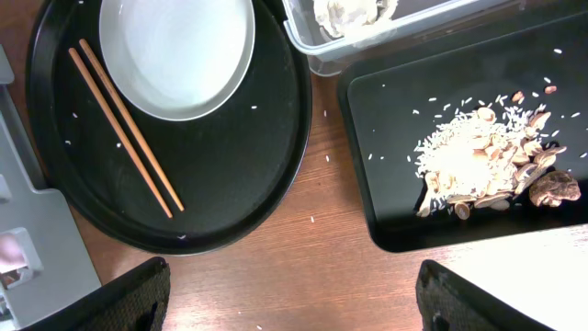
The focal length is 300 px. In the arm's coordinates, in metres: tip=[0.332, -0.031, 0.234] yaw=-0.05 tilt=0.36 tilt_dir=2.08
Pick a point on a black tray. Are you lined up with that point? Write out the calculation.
Black tray: pixel (492, 60)
Spot straight below the gripper: (334, 169)
Offset right in the image ≈ 0.147 m
Offset up in the image ≈ 0.111 m
Image right, in the arm's axes = (cos(yaw), sin(yaw)) = (cos(-0.05), sin(-0.05)) = (0.999, -0.050)
Image up, in the arm's axes = (-sin(yaw), cos(yaw)) = (0.050, 0.999)
Move = offset right × image right + offset up × image up = 0.147 × (0.999, -0.050) + 0.111 × (0.050, 0.999) = (0.152, 0.104) m
New position = tip + move = (0.332, -0.031) + (0.152, 0.104) = (0.484, 0.073) m
Length of the move = √(0.152² + 0.104²) = 0.184 m
Lined up (within 0.02 m)? 0.184 ≥ 0.02, so no
